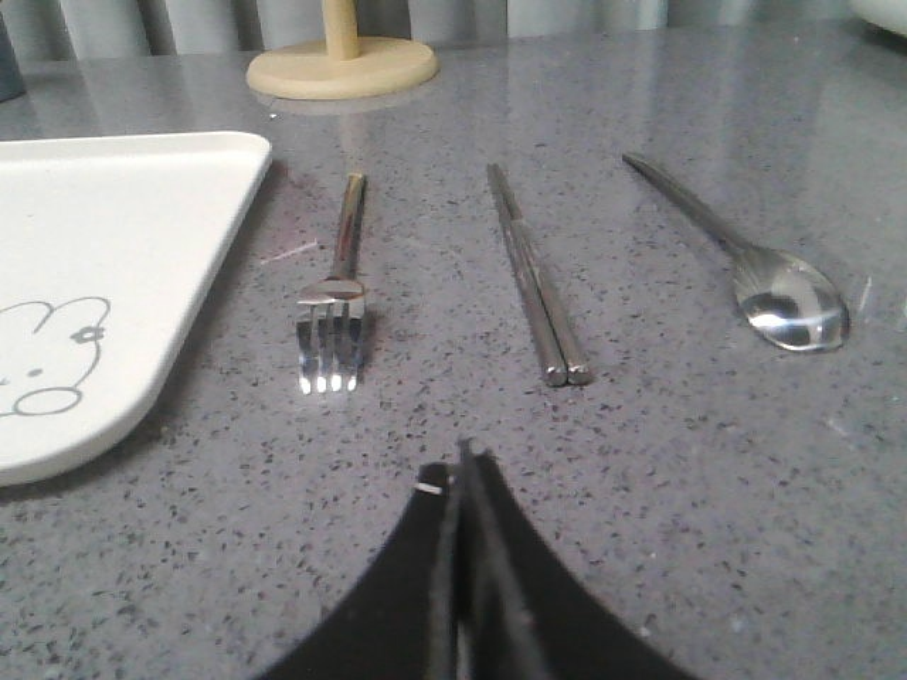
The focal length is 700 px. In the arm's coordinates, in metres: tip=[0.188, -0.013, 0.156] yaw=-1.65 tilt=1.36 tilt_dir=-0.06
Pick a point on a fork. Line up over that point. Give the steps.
Fork: at (335, 303)
Going straight down, the gripper lands: below the picture
Gap right in the picture ≈ -0.046 m
Gap up in the picture ≈ 0.125 m
Picture right, in the arm's axes = (cos(yaw), sin(yaw)) = (cos(-1.65), sin(-1.65)) = (-0.079, -0.997)
Picture up, in the arm's axes = (-sin(yaw), cos(yaw)) = (0.997, -0.079)
Move = gap right × picture right + gap up × picture up = -0.046 × (-0.079, -0.997) + 0.125 × (0.997, -0.079) = (0.128, 0.036) m
New position = tip + move = (0.188, -0.013) + (0.128, 0.036) = (0.316, 0.023) m
Length of the move = √(0.128² + 0.036²) = 0.133 m
Lined up before moving (within 0.02 m)? 0.133 ≥ 0.02, so no
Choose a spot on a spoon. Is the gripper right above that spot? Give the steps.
Spoon: at (753, 264)
Going straight down, the gripper lands: below the picture
Gap right in the picture ≈ 0.110 m
Gap up in the picture ≈ 0.160 m
Picture right, in the arm's axes = (cos(yaw), sin(yaw)) = (cos(-1.65), sin(-1.65)) = (-0.079, -0.997)
Picture up, in the arm's axes = (-sin(yaw), cos(yaw)) = (0.997, -0.079)
Move = gap right × picture right + gap up × picture up = 0.110 × (-0.079, -0.997) + 0.160 × (0.997, -0.079) = (0.151, -0.122) m
New position = tip + move = (0.188, -0.013) + (0.151, -0.122) = (0.339, -0.135) m
Length of the move = √(0.151² + (-0.122)²) = 0.194 m
Lined up (within 0.02 m)? 0.194 ≥ 0.02, so no
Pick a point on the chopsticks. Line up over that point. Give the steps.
Chopsticks: at (536, 284)
Going straight down, the gripper lands: below the picture
Gap right in the picture ≈ 0.026 m
Gap up in the picture ≈ 0.154 m
Picture right, in the arm's axes = (cos(yaw), sin(yaw)) = (cos(-1.65), sin(-1.65)) = (-0.079, -0.997)
Picture up, in the arm's axes = (-sin(yaw), cos(yaw)) = (0.997, -0.079)
Move = gap right × picture right + gap up × picture up = 0.026 × (-0.079, -0.997) + 0.154 × (0.997, -0.079) = (0.151, -0.038) m
New position = tip + move = (0.188, -0.013) + (0.151, -0.038) = (0.339, -0.051) m
Length of the move = √(0.151² + (-0.038)²) = 0.156 m
Lined up before moving (within 0.02 m)? 0.156 ≥ 0.02, so no
